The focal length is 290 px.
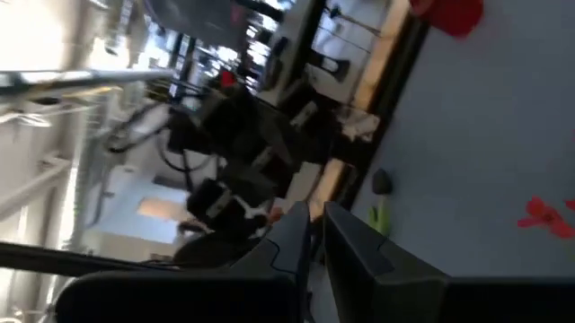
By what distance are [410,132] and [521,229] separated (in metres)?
0.242

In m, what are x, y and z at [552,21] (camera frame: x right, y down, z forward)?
(0.299, -0.160, 0.329)

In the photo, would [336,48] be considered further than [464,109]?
Yes

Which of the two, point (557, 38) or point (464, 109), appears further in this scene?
point (464, 109)

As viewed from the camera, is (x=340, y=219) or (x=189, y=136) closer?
(x=340, y=219)

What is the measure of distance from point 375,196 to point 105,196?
5.641 m

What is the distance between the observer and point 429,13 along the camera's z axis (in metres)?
0.425

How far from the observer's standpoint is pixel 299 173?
0.967 meters

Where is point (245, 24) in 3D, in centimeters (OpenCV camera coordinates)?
(-13.9, -43.3, 91.1)

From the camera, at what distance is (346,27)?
10.604 feet

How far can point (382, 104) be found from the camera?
593 millimetres

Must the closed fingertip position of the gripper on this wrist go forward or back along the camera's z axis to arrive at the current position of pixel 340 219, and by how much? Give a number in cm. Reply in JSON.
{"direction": "back", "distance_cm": 2.0}

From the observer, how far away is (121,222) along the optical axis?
16.215ft

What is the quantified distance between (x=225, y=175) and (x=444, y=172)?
0.303 meters

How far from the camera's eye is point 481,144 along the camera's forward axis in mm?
371

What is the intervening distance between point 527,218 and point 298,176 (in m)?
0.707

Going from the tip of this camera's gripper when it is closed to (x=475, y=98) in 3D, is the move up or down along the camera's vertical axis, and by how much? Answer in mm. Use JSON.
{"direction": "up", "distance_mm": 107}

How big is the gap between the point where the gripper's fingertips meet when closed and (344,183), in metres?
0.540

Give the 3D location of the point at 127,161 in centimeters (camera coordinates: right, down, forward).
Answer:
(-302.0, -1.5, 537.9)

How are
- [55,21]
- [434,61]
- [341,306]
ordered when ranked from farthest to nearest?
[55,21], [434,61], [341,306]

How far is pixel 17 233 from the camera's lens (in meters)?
3.453

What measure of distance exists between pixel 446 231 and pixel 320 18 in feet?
2.462

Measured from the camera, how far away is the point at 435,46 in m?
0.507

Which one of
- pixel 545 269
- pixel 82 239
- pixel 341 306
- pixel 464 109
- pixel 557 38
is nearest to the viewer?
pixel 341 306

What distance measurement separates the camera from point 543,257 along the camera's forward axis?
27.6 centimetres

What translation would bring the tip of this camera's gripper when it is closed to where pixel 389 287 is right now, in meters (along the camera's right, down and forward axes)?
(0.008, 0.005, -0.054)

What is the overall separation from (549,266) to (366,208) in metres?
0.308
